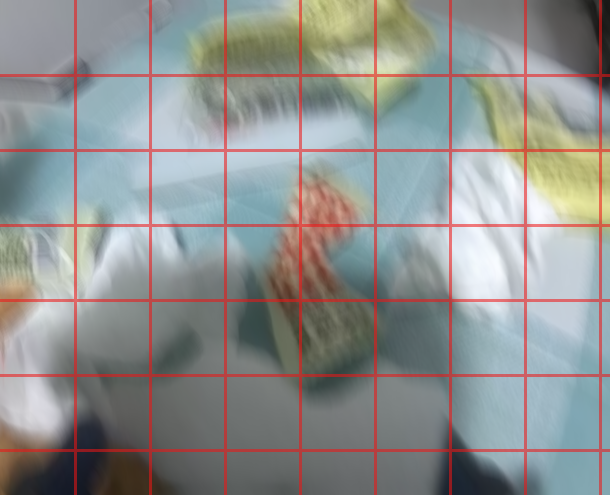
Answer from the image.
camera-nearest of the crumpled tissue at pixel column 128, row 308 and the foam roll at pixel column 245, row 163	the crumpled tissue
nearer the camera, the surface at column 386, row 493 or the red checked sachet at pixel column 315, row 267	the surface at column 386, row 493
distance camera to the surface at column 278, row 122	19 cm
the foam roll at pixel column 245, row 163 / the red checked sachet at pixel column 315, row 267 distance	6 cm
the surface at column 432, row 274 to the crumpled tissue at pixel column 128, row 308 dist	9 cm
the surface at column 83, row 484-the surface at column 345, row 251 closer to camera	the surface at column 83, row 484
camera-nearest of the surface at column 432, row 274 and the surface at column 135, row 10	the surface at column 432, row 274
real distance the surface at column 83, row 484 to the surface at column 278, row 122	17 cm
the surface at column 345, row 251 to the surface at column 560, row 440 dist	10 cm
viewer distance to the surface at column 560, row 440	11 cm
